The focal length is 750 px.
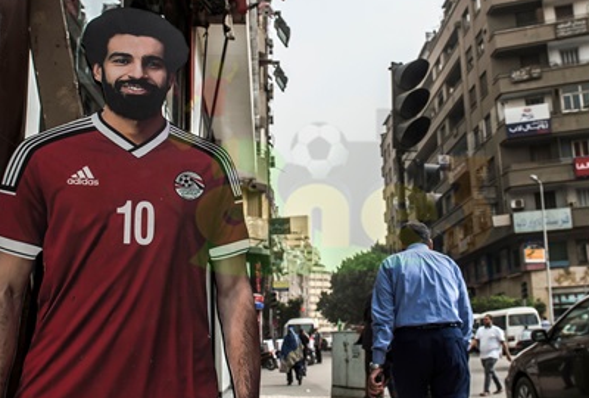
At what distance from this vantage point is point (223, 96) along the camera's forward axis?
13.2 metres

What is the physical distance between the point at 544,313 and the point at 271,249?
20.4 m

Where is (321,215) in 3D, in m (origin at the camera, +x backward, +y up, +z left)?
(-3.46, -0.08, -0.13)

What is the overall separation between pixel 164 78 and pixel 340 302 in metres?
74.7

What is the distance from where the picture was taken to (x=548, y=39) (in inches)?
1849

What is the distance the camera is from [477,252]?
54599 mm

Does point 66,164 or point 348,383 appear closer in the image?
point 66,164

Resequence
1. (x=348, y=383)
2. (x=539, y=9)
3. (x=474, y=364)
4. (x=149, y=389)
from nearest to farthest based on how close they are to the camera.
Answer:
1. (x=149, y=389)
2. (x=348, y=383)
3. (x=474, y=364)
4. (x=539, y=9)

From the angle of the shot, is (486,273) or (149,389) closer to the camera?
(149,389)

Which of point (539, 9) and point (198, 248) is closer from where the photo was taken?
point (198, 248)

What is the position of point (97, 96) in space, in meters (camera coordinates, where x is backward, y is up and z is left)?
(-2.17, 0.30, 0.56)

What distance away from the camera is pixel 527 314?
34.8 meters

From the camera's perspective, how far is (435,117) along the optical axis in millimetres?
64607

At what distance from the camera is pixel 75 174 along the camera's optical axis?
1828mm

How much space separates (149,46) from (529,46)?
161ft

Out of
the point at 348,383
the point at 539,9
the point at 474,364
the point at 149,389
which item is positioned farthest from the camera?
the point at 539,9

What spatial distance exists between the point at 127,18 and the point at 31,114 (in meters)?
0.43

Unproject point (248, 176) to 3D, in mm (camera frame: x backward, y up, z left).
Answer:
(-14200, 437, 868)

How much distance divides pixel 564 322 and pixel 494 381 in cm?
882

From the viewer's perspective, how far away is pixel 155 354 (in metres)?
1.83

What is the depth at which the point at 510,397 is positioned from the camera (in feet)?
31.5

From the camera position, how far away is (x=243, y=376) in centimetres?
193

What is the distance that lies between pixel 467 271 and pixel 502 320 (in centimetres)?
2475
